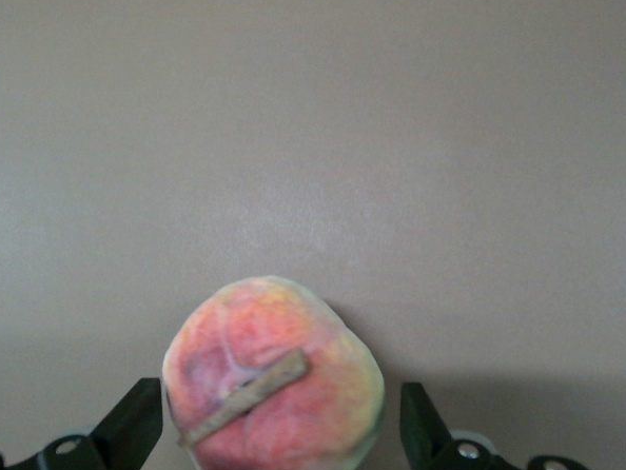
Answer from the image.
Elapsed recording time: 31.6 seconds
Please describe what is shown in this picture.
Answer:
A red and yellow peach with a brown stem lies on a plain grey surface between the two black jaws of a gripper.
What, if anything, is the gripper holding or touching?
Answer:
The gripper does not appear to be holding anything, although a peach is positioned between its open jaws.
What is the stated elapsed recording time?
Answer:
The stated elapsed recording time is 31.6 seconds.
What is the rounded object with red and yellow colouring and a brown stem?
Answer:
A peach, possibly artificial
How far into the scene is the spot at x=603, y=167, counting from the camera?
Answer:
about 17.9 cm
